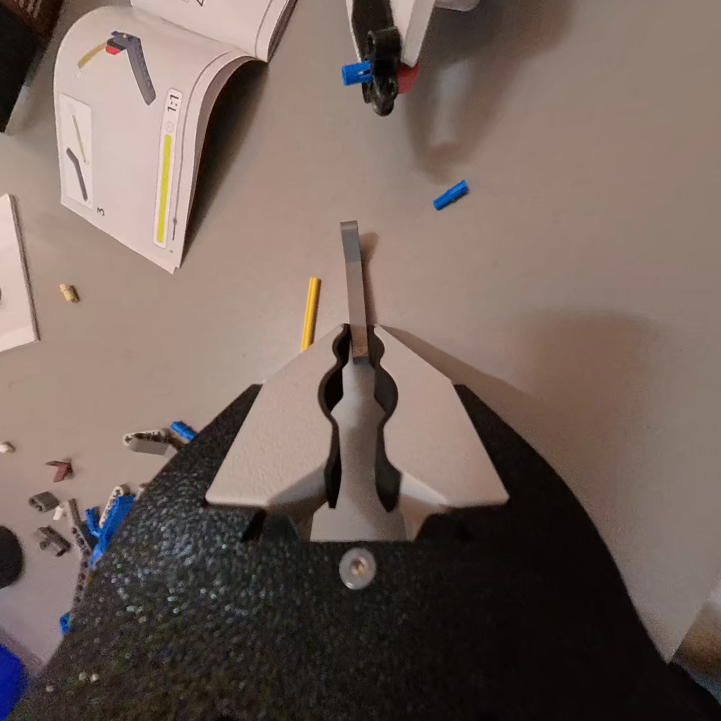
Input: please estimate depth for the yellow axle seen at 310,312
Output: 15.7 cm
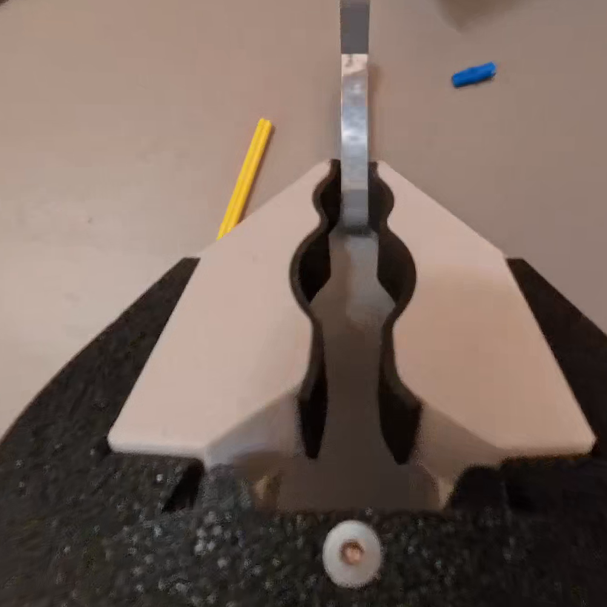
Input: please estimate depth for the loose blue pin seen at 472,74
Output: 15.3 cm
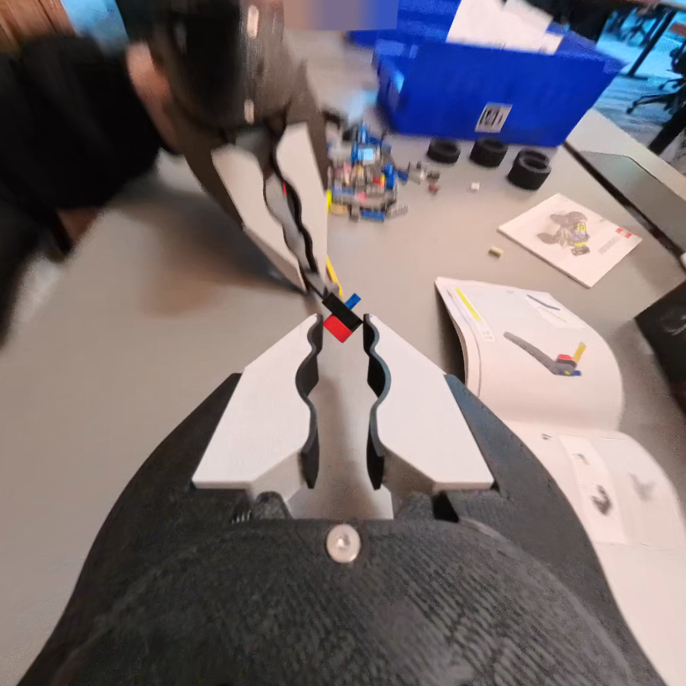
Input: please estimate depth for the grey table seen at 148,352
Output: 18.8 cm
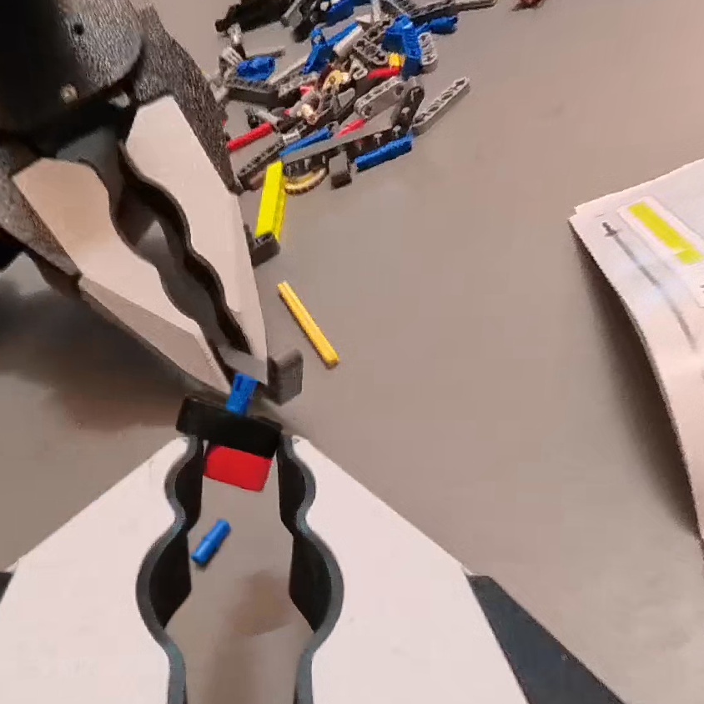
Input: please estimate depth for the blue pin seen at 242,394
Output: 14.7 cm
